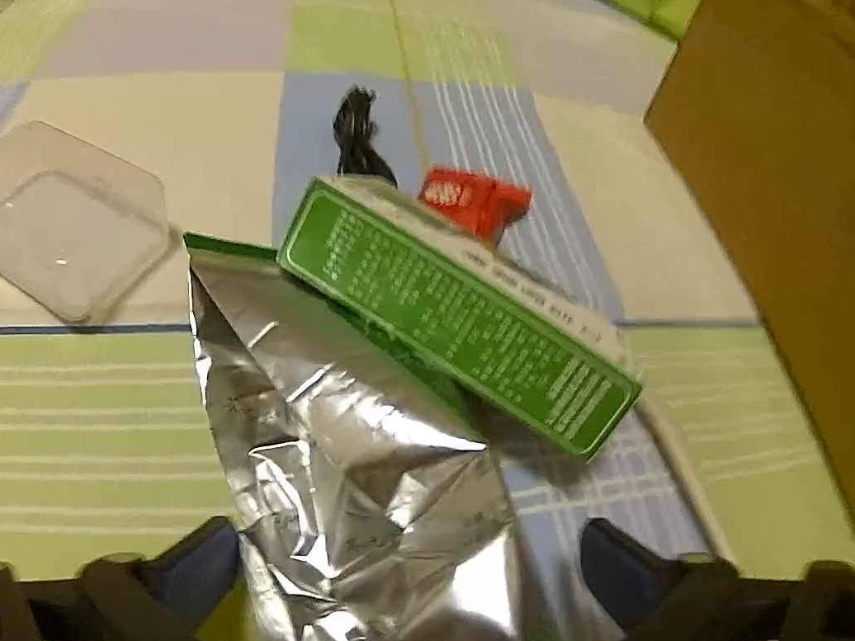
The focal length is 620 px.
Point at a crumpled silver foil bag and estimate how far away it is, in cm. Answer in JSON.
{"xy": [357, 512], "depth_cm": 13.2}
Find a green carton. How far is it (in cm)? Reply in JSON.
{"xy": [457, 314], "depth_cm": 17.2}
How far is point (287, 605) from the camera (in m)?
0.129
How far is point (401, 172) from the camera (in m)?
0.269
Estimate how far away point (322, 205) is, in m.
0.176
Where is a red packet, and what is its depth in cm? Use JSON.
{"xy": [473, 201], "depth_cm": 24.2}
